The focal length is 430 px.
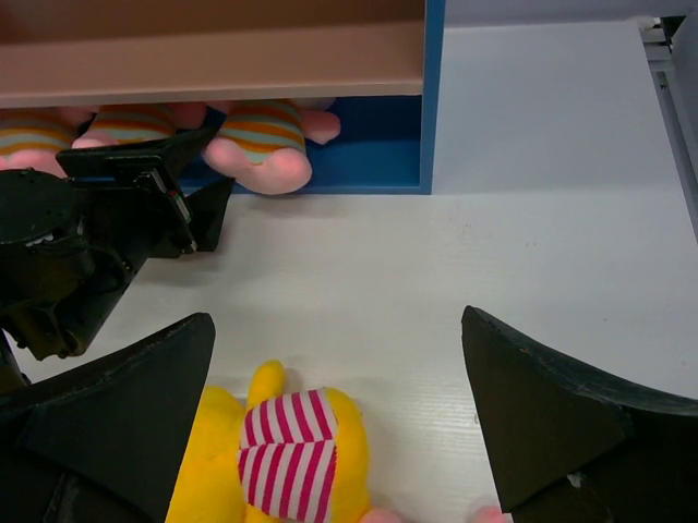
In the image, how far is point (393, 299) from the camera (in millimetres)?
387

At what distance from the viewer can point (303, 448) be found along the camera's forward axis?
0.267 metres

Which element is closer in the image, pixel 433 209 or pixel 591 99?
pixel 433 209

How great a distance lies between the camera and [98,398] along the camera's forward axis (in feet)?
0.271

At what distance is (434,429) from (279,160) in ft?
0.851

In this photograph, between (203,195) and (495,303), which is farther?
(203,195)

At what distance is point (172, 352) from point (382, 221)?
0.324 metres

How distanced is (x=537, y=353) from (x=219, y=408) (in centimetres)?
26.1

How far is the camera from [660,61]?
47.0 centimetres

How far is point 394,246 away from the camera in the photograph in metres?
0.411

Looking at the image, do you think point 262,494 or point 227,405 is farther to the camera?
point 227,405

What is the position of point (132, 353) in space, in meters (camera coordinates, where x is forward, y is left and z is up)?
(0.103, 0.052, -0.021)

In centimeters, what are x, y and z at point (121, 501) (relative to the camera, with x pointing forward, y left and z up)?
(9.0, 4.9, -5.0)

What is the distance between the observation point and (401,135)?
1.470 ft

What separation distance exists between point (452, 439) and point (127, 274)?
0.879 ft

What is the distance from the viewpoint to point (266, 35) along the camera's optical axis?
0.343 m

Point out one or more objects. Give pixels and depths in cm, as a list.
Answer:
- yellow bear (278, 458): 26.9 cm
- brown board (218, 55): 34.0 cm

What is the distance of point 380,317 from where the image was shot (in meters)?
0.382
